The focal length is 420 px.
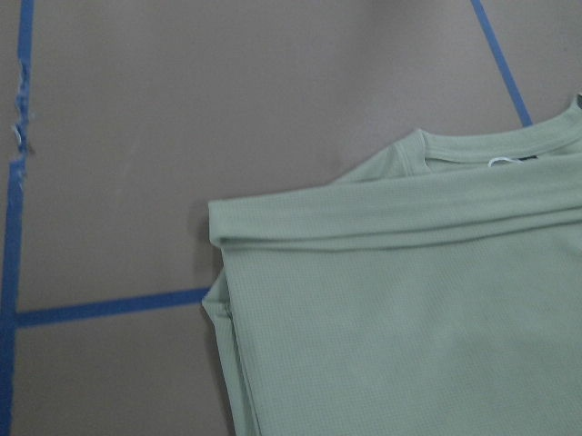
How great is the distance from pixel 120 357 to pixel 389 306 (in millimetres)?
175

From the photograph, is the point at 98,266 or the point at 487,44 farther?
the point at 487,44

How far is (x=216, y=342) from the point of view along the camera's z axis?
267 mm

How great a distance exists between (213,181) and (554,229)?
264mm

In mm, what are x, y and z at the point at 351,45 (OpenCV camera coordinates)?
(52, -152, 367)

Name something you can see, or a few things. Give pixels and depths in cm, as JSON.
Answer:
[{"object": "folded shirt", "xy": [409, 318], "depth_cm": 28.5}]

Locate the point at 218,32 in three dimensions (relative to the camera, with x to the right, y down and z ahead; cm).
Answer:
(-6.1, -15.8, 35.5)

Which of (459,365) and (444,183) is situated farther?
(444,183)

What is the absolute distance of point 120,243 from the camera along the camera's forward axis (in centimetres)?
28.2

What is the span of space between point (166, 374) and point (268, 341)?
6.4 centimetres

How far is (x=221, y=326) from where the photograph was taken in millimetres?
269

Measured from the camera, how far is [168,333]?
0.265 m

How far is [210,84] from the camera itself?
33.5 centimetres

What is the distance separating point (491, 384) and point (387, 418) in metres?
0.075

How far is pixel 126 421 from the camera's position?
0.245 meters

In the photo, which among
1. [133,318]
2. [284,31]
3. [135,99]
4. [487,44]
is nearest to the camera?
[133,318]

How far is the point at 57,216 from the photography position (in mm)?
283

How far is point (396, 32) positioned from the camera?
0.378 meters
